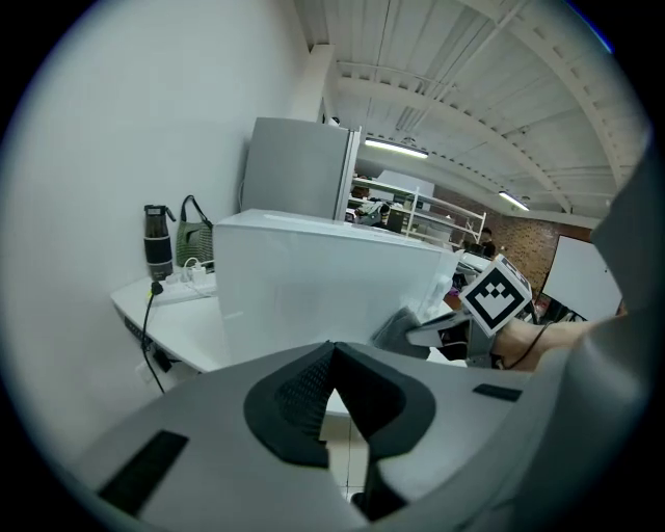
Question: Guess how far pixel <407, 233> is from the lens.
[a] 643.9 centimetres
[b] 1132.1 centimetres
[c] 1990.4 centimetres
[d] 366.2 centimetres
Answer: [d]

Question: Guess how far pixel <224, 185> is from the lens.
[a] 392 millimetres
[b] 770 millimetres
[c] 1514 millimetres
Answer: [b]

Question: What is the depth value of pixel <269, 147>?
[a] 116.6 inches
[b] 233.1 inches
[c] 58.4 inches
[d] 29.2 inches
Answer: [d]

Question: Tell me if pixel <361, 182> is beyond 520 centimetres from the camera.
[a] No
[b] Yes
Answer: [a]

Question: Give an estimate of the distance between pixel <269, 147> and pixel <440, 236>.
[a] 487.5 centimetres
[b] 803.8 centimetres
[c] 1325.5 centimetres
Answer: [a]

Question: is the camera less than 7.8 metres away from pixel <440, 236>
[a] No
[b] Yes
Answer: [b]

